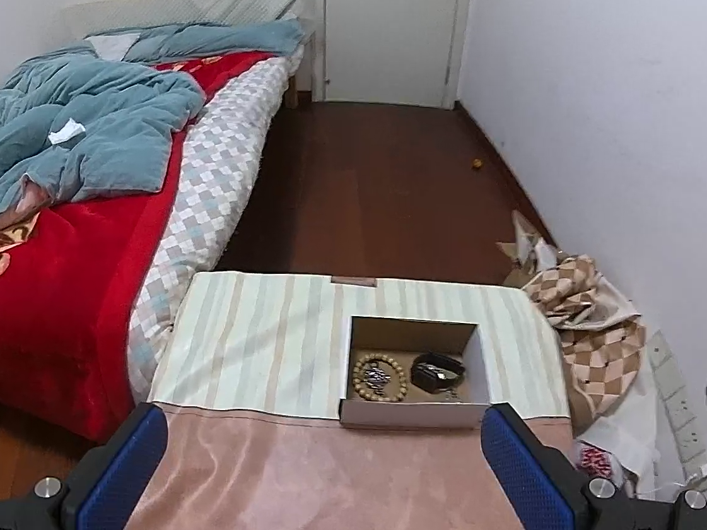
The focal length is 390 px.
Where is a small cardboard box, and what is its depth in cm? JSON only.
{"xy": [397, 338], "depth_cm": 51.7}
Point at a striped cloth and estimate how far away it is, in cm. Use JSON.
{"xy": [253, 341], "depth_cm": 54.5}
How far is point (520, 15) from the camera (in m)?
1.242
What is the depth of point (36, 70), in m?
0.938
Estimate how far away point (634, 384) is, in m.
0.746
